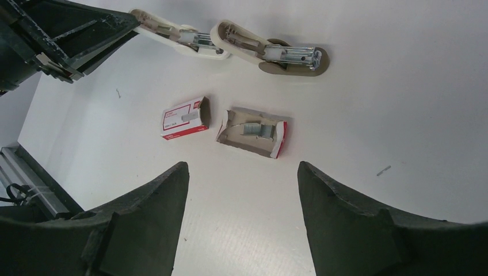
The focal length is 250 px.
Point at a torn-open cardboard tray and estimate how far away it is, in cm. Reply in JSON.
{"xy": [241, 134], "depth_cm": 26.6}
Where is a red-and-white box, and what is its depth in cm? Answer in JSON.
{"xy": [185, 120], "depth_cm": 29.1}
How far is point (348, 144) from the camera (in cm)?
21.1
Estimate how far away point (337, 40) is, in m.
0.232
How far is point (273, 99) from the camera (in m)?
0.256
